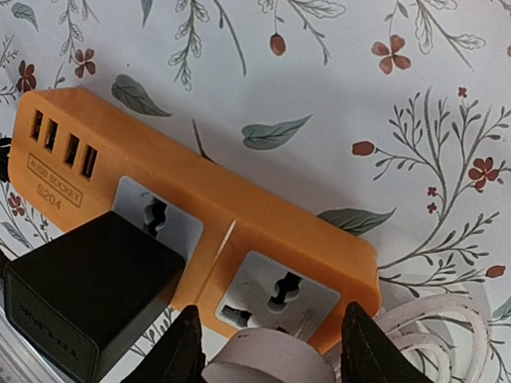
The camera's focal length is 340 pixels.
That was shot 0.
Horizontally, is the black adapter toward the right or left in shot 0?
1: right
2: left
2

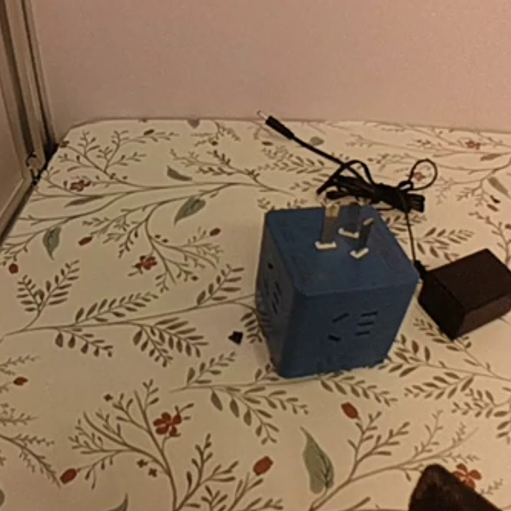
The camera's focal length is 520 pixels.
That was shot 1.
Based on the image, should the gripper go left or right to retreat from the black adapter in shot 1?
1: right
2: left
2

